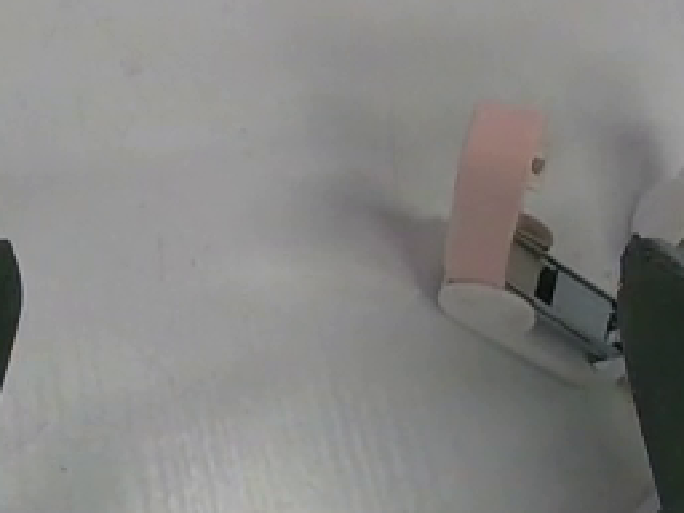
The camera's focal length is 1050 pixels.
What is the depth value of point 236,188?
Looks like 0.270 metres.

Which has the larger depth value, point 415,199 or point 25,150?
Point 415,199, I'd say.

0.22 metres — is point 570,60 closer than that to the camera?
No

Which would the camera see as farther away: point 525,30 or point 28,287?
Point 525,30 is the more distant one.

i need the depth for point 415,124
The camera is 0.302 metres from point 415,124.

How distant is point 236,188 from point 415,199?
It's about 0.054 metres.

